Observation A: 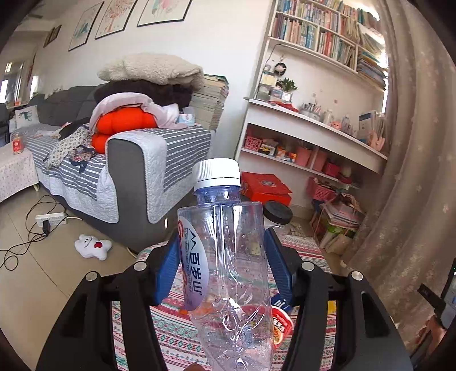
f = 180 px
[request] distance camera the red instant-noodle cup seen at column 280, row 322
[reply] 25 cm
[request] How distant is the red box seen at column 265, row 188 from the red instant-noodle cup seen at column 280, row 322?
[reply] 81 cm
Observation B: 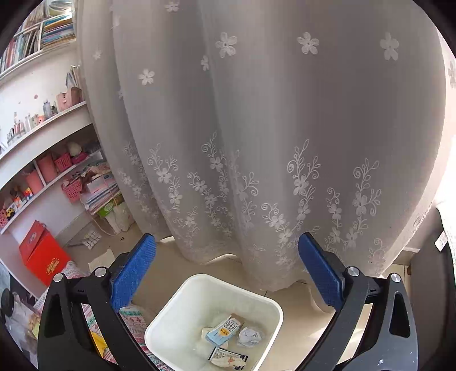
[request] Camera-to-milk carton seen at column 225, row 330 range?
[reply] 37 cm
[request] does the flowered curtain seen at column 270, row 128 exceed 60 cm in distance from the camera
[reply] no
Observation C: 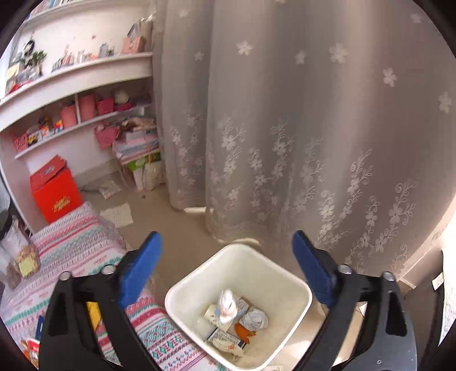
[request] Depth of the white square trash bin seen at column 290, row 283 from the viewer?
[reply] 30 cm
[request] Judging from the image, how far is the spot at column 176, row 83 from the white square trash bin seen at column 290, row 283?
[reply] 67 cm
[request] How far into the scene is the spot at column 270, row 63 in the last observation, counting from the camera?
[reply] 33 cm
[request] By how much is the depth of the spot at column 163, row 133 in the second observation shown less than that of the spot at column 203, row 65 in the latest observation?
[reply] 10 cm
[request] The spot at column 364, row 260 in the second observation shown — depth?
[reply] 21 cm
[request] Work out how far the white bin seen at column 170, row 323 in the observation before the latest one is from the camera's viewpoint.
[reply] 29 cm
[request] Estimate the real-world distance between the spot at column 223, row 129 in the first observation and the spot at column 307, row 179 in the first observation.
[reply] 75 cm
